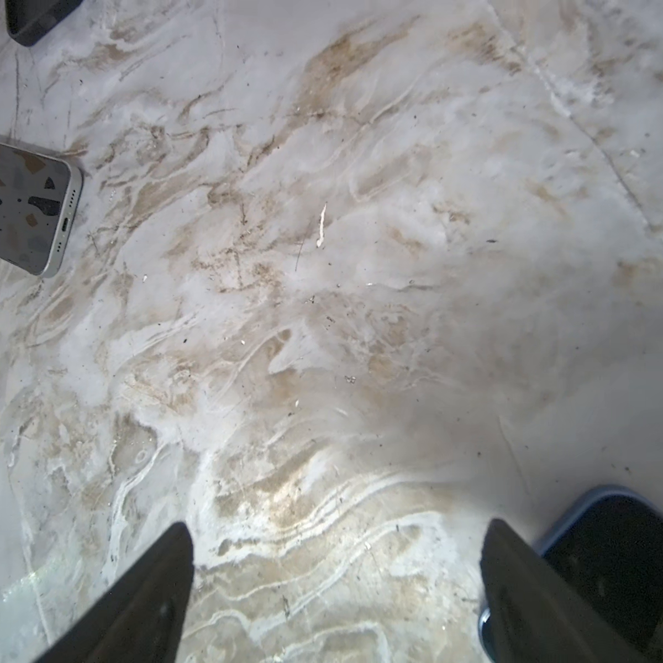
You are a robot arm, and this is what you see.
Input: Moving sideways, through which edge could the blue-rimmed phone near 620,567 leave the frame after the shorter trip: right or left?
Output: right
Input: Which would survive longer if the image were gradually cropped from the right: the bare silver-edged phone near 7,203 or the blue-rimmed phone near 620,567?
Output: the bare silver-edged phone
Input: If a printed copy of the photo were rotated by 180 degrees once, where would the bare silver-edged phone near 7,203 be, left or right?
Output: right
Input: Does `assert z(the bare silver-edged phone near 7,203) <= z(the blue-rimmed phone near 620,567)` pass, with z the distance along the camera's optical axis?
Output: no
